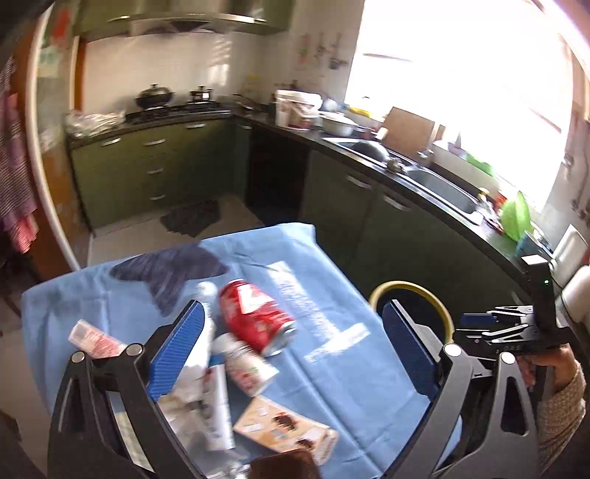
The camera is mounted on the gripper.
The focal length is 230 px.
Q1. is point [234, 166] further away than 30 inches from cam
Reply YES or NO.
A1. YES

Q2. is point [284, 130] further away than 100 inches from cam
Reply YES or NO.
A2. NO

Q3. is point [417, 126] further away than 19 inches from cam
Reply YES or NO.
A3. YES

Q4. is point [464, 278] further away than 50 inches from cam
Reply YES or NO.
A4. NO

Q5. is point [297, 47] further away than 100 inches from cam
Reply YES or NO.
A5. NO

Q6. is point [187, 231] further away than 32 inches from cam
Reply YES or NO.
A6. YES

